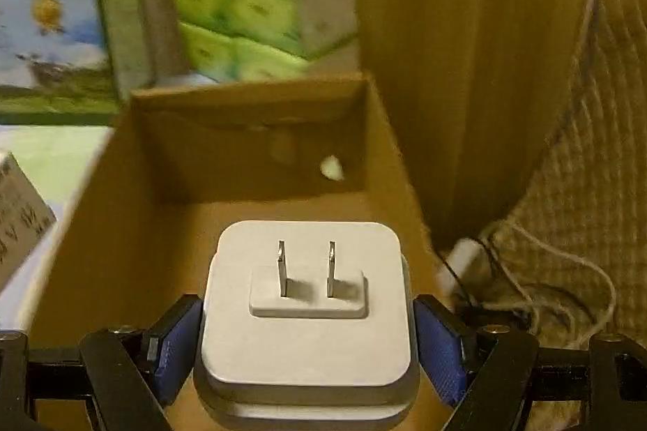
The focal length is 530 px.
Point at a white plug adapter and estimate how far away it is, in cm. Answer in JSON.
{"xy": [307, 331], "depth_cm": 11.6}
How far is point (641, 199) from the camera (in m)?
0.570
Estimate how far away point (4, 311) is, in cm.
39.8
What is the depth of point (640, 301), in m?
0.553
